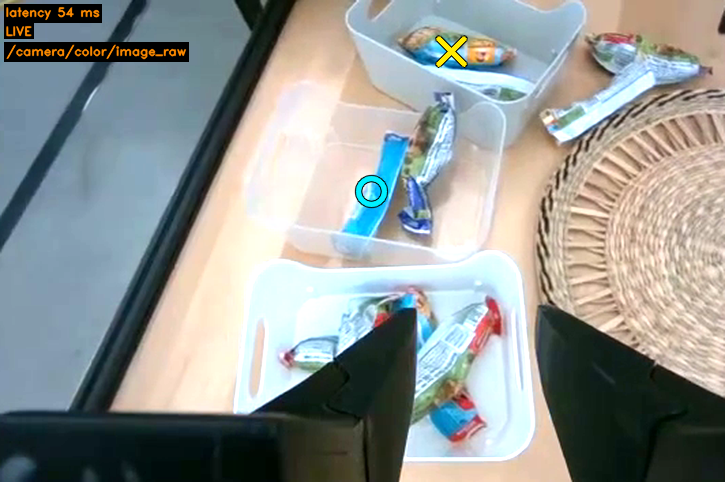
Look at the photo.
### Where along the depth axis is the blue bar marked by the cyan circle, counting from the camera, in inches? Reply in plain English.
Depth: 16.0 inches.

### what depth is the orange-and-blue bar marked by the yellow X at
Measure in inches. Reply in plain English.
I'd estimate 18.6 inches.

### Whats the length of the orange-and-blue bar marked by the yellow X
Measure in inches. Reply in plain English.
5.0 inches, roughly.

